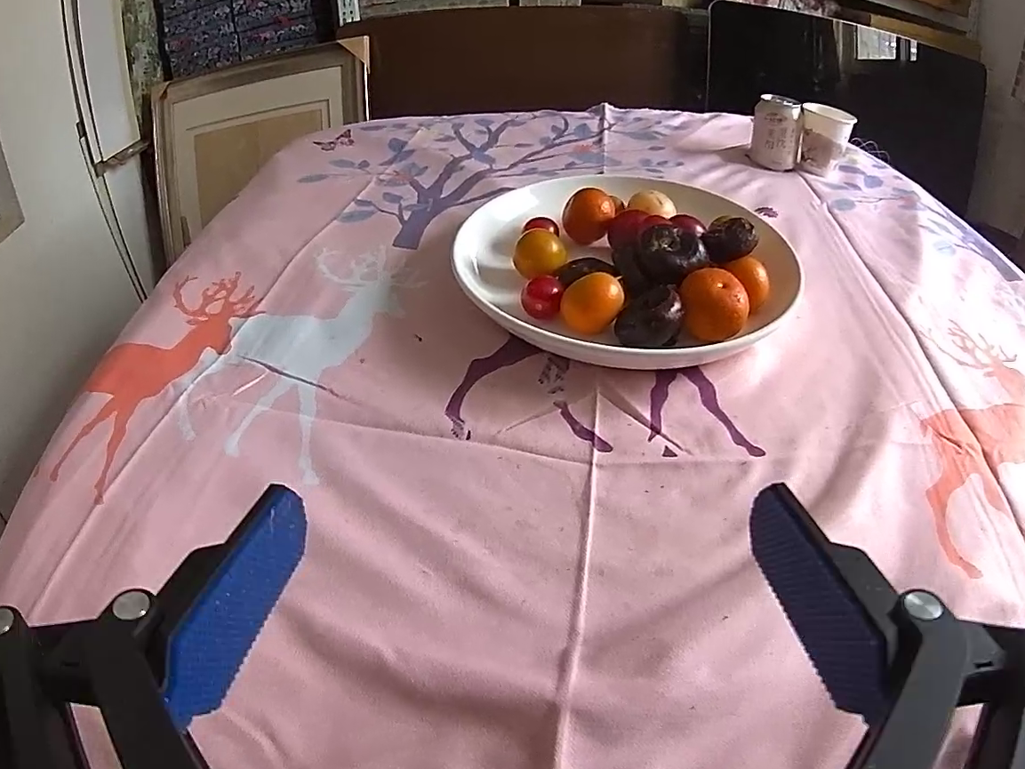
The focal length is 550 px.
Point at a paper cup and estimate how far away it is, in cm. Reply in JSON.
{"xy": [828, 129], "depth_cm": 57.6}
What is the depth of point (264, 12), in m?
1.197
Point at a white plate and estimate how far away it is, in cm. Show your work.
Position in the image: (487, 236)
Endpoints: (452, 250), (799, 294)
Span in the image = sqrt((799 - 452)**2 + (294 - 250)**2) = 350 px
Real span ~ 24.6 cm
Distance = focal length * real span / span in the image = 550 * 24.6 / 350 = 38.7 cm
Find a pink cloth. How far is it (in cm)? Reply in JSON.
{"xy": [526, 674], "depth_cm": 18.2}
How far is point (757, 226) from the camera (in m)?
0.420
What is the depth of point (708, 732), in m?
0.152
